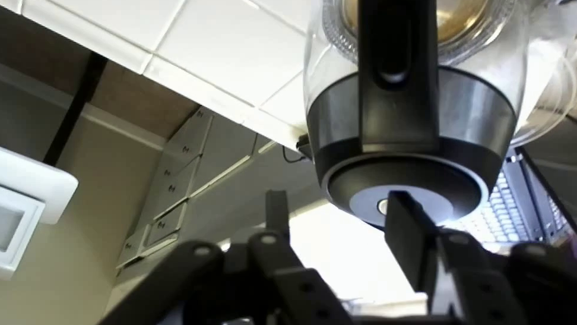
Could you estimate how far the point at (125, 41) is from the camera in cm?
51.7 cm

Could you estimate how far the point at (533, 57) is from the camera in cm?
35.4 cm

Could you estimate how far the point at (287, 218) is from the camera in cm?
14.6 cm

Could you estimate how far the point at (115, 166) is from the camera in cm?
232.8 cm

